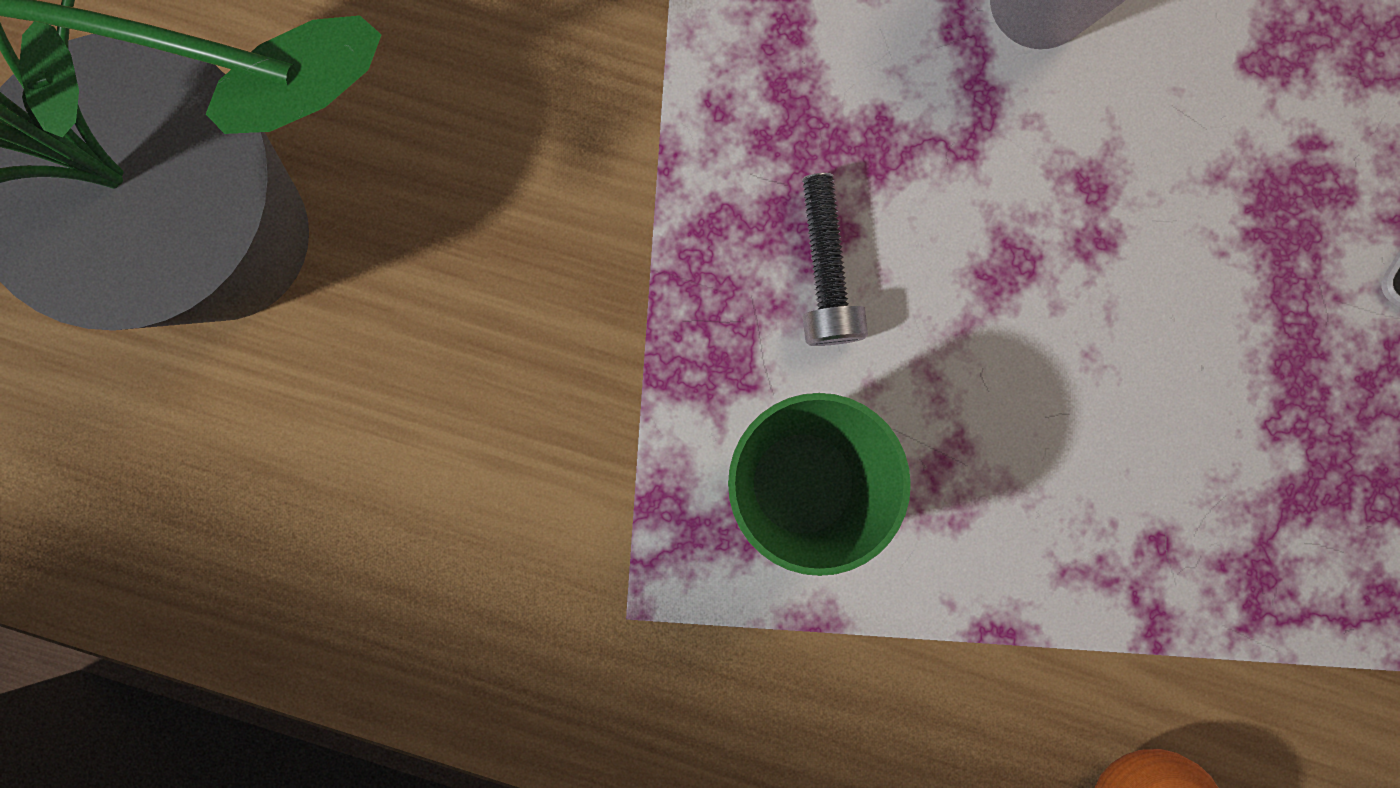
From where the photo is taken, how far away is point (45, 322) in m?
0.608

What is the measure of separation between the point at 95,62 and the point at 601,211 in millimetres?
232

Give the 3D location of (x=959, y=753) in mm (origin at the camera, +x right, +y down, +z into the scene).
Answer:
(126, 175, 593)

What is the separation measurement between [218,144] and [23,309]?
0.186 m

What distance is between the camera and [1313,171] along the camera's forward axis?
2.013 ft

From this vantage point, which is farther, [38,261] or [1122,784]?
[1122,784]

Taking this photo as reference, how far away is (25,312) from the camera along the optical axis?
60.8 cm

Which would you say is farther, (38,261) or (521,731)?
(521,731)

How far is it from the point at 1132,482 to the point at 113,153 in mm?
486

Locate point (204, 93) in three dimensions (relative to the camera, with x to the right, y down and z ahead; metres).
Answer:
(-0.204, -0.124, 0.502)

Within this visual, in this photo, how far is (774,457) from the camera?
59.9cm

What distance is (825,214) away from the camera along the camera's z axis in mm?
591

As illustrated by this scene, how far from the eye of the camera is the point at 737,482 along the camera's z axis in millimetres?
526

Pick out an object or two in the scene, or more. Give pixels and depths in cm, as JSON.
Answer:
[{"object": "bolt", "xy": [828, 270], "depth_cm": 58.8}]

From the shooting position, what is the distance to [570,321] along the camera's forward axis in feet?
1.995

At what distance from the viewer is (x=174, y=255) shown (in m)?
0.497

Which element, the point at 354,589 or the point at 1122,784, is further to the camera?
the point at 354,589

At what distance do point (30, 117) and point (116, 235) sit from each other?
0.083 meters
